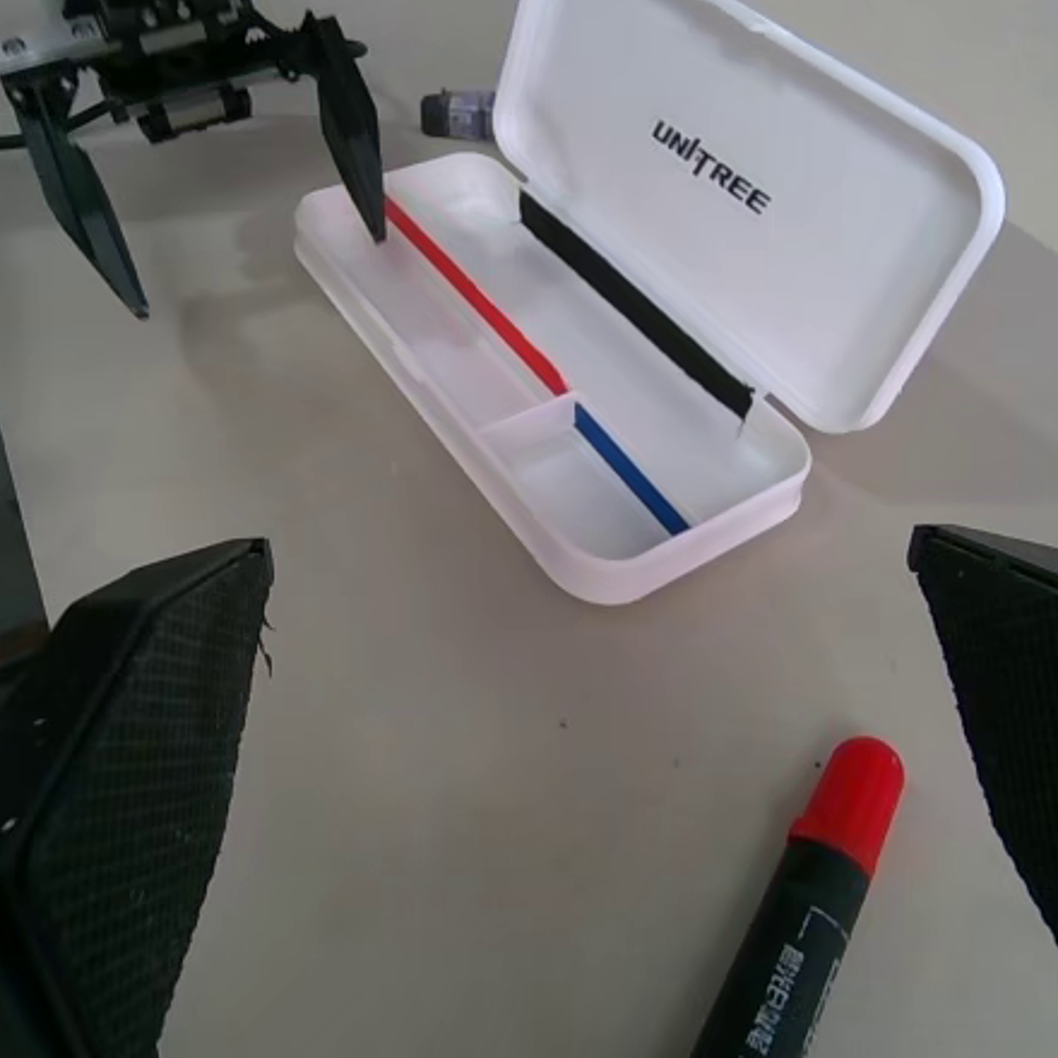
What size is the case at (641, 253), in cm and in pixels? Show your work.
Real size: about 15.3 cm
Opposite edges: (457, 459), (822, 53)
Apparent size = sqrt((822 - 457)^2 + (459 - 53)^2) = 546 px
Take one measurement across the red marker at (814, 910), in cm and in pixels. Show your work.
Real size: about 1.8 cm
Opposite edges: (768, 890), (852, 927)
Apparent size = sqrt((852 - 768)^2 + (927 - 890)^2) = 92 px
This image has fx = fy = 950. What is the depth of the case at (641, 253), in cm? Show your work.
Depth = focal length * real size / apparent size = 950 * 15.3 / 546 = 26.6 cm
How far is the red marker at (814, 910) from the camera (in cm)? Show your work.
Depth = focal length * real size / apparent size = 950 * 1.8 / 92 = 18.6 cm
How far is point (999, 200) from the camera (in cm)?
23.4
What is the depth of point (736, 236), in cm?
30.5
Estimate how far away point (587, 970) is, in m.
0.202
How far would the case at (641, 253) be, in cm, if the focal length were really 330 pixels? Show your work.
Depth = focal length * real size / apparent size = 330 * 15.3 / 546 = 9.2 cm
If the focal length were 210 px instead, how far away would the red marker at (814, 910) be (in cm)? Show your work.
Depth = focal length * real size / apparent size = 210 * 1.8 / 92 = 4.1 cm
